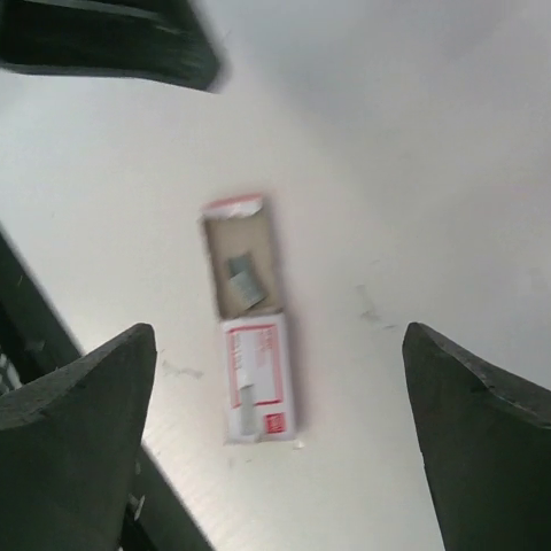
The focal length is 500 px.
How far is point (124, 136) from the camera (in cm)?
32.9
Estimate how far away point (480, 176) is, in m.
0.297
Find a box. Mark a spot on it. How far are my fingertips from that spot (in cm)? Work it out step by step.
Where the fingertips would meet: at (279, 332), depth ≈ 14.9 cm
Box: at (258, 404), depth ≈ 26.4 cm
Ahead = object depth - fingertip depth = 26.4 - 14.9 = 11.5 cm
Right of the fingertips ≈ -1.2 cm
Down from the fingertips ≈ 5.2 cm
Total distance = sqrt(ahead^2 + right^2 + down^2) = sqrt(11.5^2 + (-1.2)^2 + 5.2^2) = 12.7 cm
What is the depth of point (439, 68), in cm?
31.7
